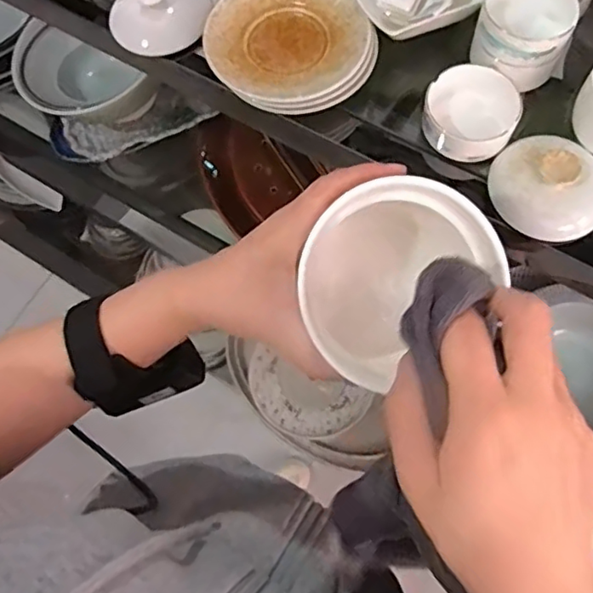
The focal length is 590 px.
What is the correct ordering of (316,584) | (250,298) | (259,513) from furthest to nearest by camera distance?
(259,513)
(316,584)
(250,298)

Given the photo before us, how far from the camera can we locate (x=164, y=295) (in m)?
0.349

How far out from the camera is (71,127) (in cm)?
88.1

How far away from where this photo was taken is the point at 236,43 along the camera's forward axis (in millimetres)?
497

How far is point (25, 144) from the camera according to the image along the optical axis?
103.6 centimetres

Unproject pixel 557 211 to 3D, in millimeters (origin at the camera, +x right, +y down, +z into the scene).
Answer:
(207, -68, 455)

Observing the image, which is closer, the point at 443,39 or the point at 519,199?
the point at 519,199

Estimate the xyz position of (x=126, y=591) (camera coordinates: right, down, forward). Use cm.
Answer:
(-6.6, 11.4, 24.7)

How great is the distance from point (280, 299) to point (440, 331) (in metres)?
0.110

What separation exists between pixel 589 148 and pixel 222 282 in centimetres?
31.4

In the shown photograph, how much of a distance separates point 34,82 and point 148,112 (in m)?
0.164

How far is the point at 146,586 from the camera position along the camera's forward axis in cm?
25.7

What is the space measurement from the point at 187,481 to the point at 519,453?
13.30 inches

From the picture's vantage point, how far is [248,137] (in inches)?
32.72

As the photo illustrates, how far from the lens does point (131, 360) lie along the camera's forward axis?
0.363 meters

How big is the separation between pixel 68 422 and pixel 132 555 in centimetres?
14.7

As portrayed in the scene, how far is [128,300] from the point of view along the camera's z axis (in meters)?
0.357

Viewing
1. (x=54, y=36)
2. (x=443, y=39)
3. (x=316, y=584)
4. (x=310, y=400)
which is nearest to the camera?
(x=316, y=584)

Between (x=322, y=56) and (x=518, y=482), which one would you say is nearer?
(x=518, y=482)

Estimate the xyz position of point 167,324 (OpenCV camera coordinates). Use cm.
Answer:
(-7.6, 1.5, 35.4)

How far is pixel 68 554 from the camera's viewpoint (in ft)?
0.823

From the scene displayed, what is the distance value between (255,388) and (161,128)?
0.533m

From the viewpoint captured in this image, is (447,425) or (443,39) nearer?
(447,425)
